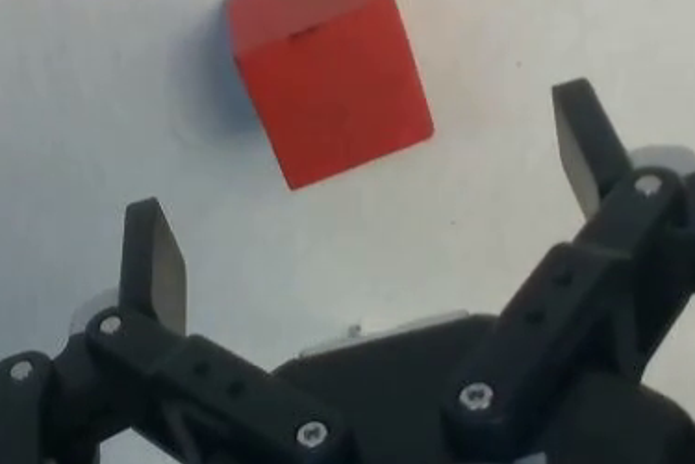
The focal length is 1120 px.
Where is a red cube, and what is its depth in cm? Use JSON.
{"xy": [328, 62], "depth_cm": 33.0}
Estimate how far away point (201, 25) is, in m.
0.376
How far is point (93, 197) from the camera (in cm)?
41.4
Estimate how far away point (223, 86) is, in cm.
38.9
